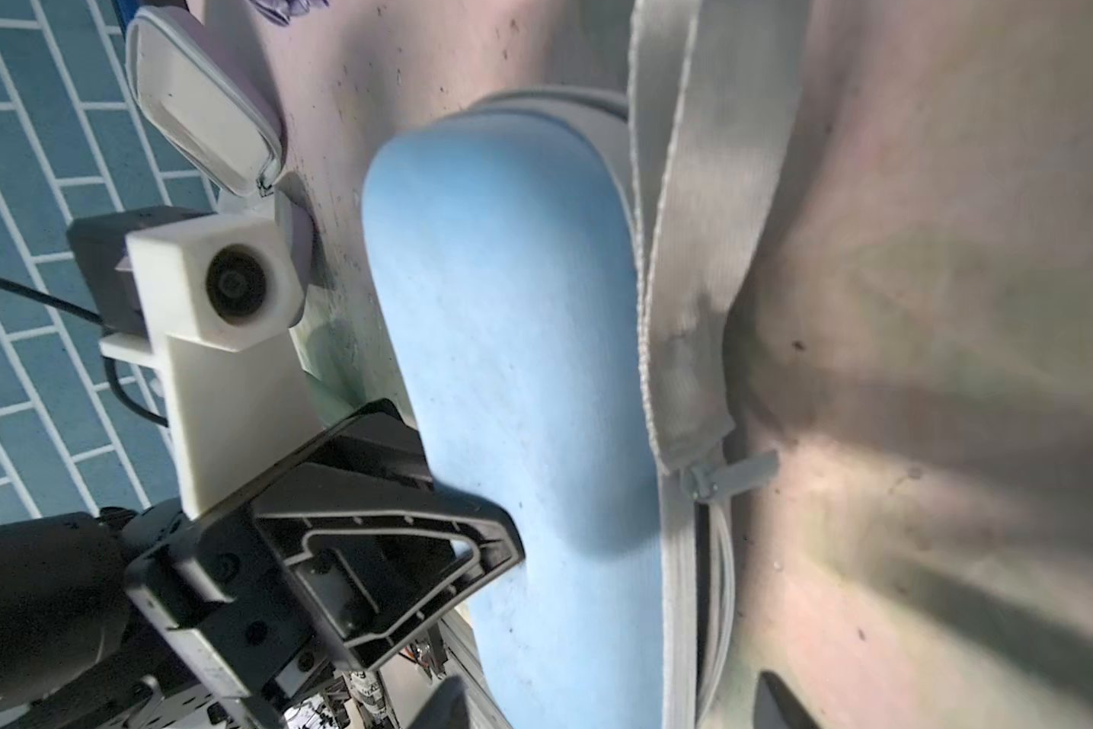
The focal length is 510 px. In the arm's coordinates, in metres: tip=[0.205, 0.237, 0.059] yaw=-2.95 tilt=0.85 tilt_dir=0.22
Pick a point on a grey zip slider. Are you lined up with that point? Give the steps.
Grey zip slider: pixel (700, 478)
Spot straight below the gripper: (690, 617)
Gap right in the image ~ -0.003 m
Gap up in the image ~ 0.031 m
Image right, in the arm's axes = (cos(yaw), sin(yaw)) = (cos(-2.95), sin(-2.95)) = (-0.982, -0.190)
Image up, in the arm's axes = (-sin(yaw), cos(yaw)) = (0.190, -0.982)
Move = gap right * image right + gap up * image up = -0.003 * (-0.982, -0.190) + 0.031 * (0.190, -0.982) = (0.009, -0.030) m
Target = tip + move = (0.205, 0.237) + (0.009, -0.030) = (0.214, 0.207) m
Distance to move = sqrt(0.009**2 + (-0.030)**2) = 0.031 m
Lined up (within 0.02 m)? 0.031 >= 0.02, so no
